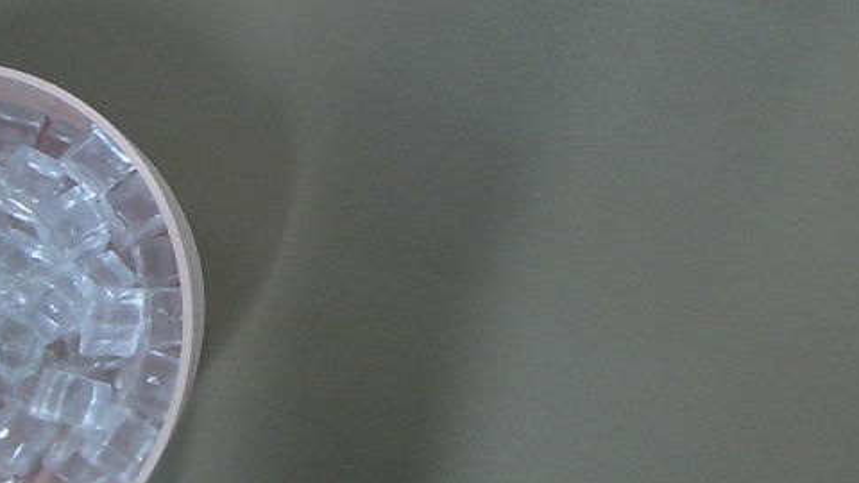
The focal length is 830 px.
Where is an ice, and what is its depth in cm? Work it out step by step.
Pixel: (93, 160)
Edges: (77, 142), (115, 183)
Apparent size = sqrt((115 - 77)**2 + (183 - 142)**2) = 56 px
Physical size ~ 2.2 cm
Depth = focal length * physical size / apparent size = 830 * 2.2 / 56 = 32.6 cm
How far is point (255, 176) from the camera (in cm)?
40.0
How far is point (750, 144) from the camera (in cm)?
37.6
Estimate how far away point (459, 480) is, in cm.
37.7
